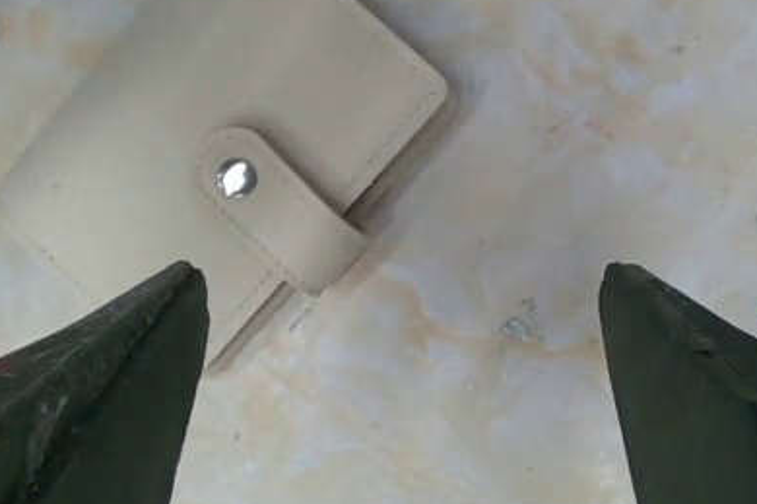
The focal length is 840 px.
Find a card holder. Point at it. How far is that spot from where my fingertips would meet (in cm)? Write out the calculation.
Where the fingertips would meet: at (407, 278), depth: about 14.9 cm
Card holder: at (220, 148), depth: about 20.7 cm
Ahead = object depth - fingertip depth = 20.7 - 14.9 = 5.8 cm
Right of the fingertips: about -4.8 cm
Down from the fingertips: about -2.4 cm
Distance = sqrt(ahead^2 + right^2 + down^2) = sqrt(5.8^2 + (-4.8)^2 + (-2.4)^2) = 7.9 cm
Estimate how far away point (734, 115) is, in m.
0.214
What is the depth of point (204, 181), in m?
0.207
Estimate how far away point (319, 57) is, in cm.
21.0
